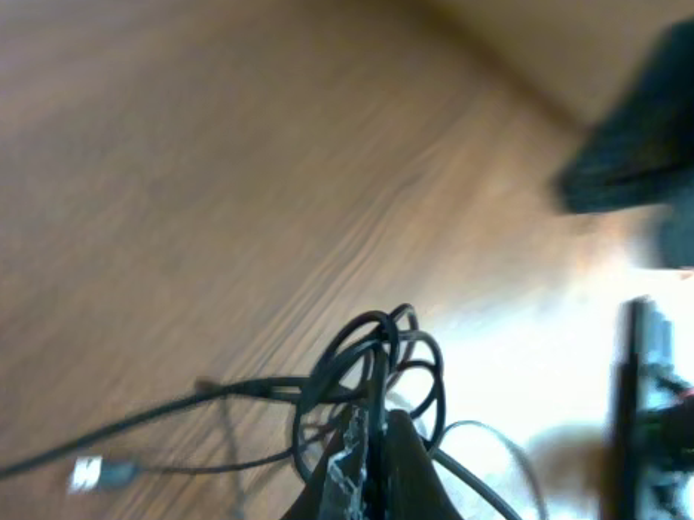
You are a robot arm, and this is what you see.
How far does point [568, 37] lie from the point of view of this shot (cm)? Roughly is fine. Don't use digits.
Seventy-six centimetres

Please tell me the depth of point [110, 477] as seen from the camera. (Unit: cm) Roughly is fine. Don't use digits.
Twenty-nine centimetres

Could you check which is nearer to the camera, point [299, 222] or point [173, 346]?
Point [173, 346]

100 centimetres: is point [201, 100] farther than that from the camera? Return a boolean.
False

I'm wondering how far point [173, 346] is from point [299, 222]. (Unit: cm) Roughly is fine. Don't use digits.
Sixteen centimetres

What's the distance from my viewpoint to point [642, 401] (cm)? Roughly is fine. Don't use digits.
Forty-seven centimetres

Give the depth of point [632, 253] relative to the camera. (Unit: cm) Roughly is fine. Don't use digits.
Sixty-six centimetres

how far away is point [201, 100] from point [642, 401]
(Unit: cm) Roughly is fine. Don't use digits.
Fifty-four centimetres

